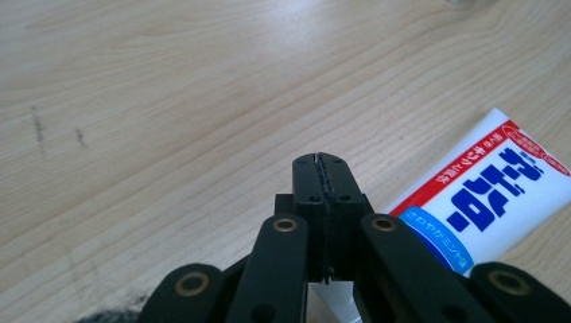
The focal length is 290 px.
How far off is the point at x=284, y=255 from the tube at x=486, y=195? A rough figure will do. Use a full sentence. Answer: The tube at x=486, y=195 and the point at x=284, y=255 are 12 cm apart.
How far off is the point at x=80, y=120 from the point at x=403, y=300? A rough figure will do. Use a full sentence. Answer: The point at x=403, y=300 and the point at x=80, y=120 are 20 cm apart.
How far off is the point at x=263, y=146 from the point at x=127, y=191? A rough figure will do. Use a full sentence. Answer: The point at x=127, y=191 and the point at x=263, y=146 are 8 cm apart.
How far off is the point at x=387, y=183 from the point at x=135, y=272? A rough figure will do. Use a full sentence. Answer: The point at x=135, y=272 and the point at x=387, y=183 are 13 cm apart.
how about the tube at x=486, y=195, is it farther than 9 cm from the camera
Write 1 for yes and 0 for no. Answer: 1
Tell me which of the point at x=284, y=255 and the point at x=135, y=272 is more distant from the lens. Use a full sentence. Answer: Of the two, the point at x=284, y=255 and the point at x=135, y=272, the farther is the point at x=135, y=272.
Find the distance between the point at x=127, y=191 and the camera. A rough figure will do. Use a full sentence. Answer: The scene depth at the point at x=127, y=191 is 16 cm.
How far back from the lens is the point at x=263, y=146? A rough figure will do. Use a full sentence. Answer: The camera is separated from the point at x=263, y=146 by 17 cm.
